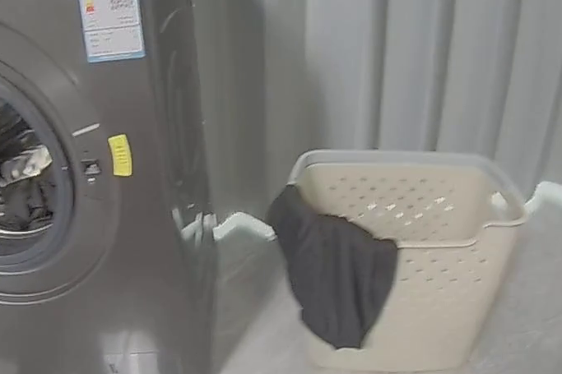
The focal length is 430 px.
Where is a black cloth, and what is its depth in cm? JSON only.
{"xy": [337, 267], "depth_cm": 60.1}
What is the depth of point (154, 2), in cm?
45.5
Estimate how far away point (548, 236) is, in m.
1.144
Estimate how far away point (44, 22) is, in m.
0.429
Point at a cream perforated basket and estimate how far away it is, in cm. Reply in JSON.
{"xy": [452, 214], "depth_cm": 85.0}
